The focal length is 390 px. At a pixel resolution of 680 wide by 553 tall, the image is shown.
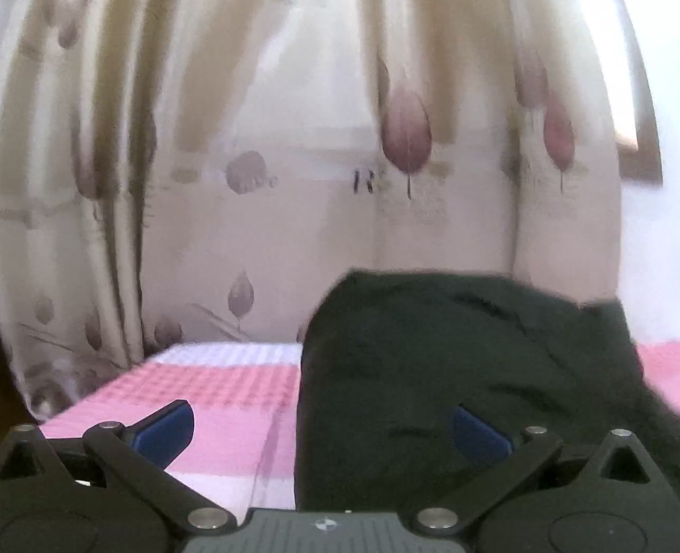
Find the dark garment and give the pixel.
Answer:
(461, 360)

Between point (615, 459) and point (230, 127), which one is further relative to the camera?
point (230, 127)

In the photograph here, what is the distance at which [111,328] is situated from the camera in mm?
692

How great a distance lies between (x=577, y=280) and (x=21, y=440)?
782mm

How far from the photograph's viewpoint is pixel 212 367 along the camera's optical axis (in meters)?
0.58

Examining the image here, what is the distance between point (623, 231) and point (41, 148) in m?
1.27

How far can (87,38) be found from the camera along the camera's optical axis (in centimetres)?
61.0

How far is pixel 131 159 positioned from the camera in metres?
0.65

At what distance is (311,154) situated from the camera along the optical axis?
27.02 inches

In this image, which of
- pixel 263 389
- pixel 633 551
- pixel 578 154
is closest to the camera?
pixel 633 551

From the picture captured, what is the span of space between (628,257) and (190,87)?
908 mm

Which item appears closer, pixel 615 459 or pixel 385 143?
pixel 615 459

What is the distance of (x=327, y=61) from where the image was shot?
2.140ft

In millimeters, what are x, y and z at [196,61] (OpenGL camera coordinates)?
(-261, 407, -630)

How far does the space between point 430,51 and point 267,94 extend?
29.8cm

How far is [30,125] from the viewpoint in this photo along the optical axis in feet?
2.28

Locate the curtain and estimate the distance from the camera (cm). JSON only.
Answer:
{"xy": [225, 171], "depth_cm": 68.6}

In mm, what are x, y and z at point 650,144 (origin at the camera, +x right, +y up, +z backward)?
(624, 287, -587)

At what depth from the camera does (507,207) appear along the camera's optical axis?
650mm
